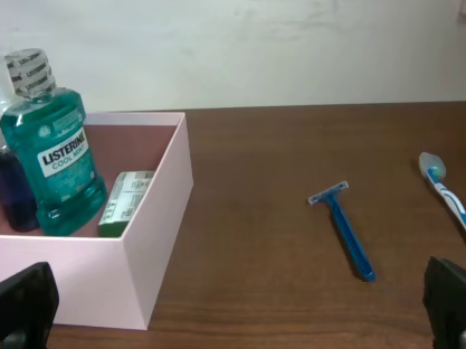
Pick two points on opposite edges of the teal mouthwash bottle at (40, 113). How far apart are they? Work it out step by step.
True size ≈ 17.4 cm
Edge pixels: (16, 52), (84, 222)
Size in the image = sqrt((84 - 16)^2 + (222 - 52)^2) = 183 px
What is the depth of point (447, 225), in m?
0.353
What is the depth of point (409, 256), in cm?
32.1
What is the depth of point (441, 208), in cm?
37.5
